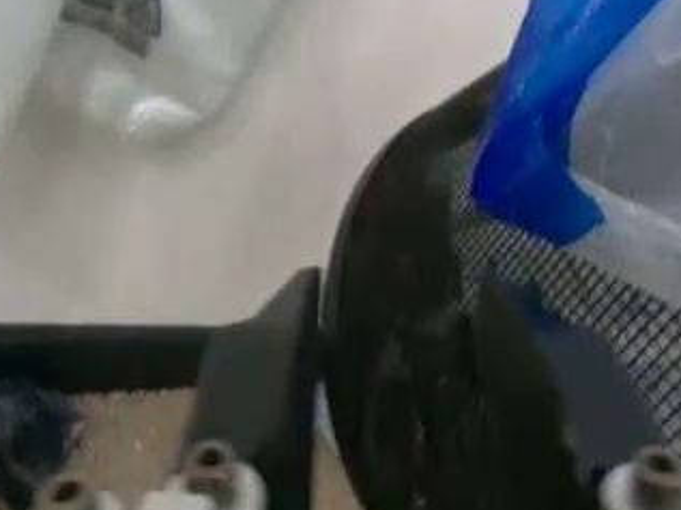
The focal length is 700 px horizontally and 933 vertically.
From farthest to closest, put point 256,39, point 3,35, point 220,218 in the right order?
point 220,218
point 256,39
point 3,35

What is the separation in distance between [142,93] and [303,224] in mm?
180

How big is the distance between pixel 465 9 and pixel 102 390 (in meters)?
0.33

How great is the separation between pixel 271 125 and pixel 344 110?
5.6 centimetres

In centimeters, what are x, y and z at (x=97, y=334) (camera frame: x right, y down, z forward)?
(-16.7, 4.2, 48.1)

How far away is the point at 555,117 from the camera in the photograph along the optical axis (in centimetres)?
14.5

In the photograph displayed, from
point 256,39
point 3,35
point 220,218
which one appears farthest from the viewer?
point 220,218

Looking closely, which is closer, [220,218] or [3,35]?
[3,35]

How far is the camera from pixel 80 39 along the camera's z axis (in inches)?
13.77

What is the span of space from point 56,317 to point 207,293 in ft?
0.35

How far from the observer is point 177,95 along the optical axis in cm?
38.8

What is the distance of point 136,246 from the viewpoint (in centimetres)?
45.7

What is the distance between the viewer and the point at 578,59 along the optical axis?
143 mm

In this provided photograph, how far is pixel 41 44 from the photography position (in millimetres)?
279

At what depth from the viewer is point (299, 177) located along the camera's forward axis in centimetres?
50.1

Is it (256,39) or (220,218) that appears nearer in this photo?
(256,39)

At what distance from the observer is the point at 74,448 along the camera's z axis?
1.521 ft

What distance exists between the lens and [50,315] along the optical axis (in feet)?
1.49

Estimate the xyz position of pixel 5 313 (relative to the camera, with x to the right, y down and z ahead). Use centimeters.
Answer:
(-20.8, 2.7, 43.2)

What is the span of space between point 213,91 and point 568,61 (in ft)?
0.92

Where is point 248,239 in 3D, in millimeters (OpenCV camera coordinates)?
(-66, -7, 510)

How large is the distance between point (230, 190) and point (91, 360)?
134 millimetres

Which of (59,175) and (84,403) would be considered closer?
(59,175)
